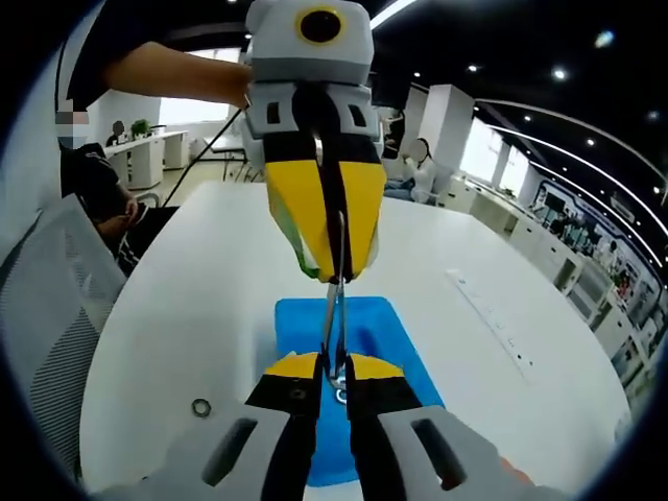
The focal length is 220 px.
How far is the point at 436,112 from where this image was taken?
3.207m

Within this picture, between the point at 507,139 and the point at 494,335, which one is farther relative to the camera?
the point at 507,139

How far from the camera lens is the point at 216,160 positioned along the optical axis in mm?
3617

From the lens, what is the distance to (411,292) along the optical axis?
34.2cm

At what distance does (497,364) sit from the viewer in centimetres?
23.1

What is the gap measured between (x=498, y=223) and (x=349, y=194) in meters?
3.599

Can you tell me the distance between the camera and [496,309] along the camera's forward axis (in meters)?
0.345

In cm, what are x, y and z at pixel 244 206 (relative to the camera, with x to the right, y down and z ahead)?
(-21.8, -11.9, 48.8)

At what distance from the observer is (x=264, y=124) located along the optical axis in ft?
0.298

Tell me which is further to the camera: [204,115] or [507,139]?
[507,139]

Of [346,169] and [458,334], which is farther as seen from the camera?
[458,334]

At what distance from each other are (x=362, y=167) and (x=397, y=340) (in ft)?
0.577

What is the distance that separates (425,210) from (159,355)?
0.873m

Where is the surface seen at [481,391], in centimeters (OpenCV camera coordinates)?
(18.4, 17.2, 19.3)

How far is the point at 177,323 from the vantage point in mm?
199

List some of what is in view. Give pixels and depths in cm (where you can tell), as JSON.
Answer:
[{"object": "thin metal tweezers", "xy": [330, 315]}, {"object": "container", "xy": [376, 325], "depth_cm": 24.1}]

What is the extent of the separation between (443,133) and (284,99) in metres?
4.321

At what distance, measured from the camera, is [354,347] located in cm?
23.3
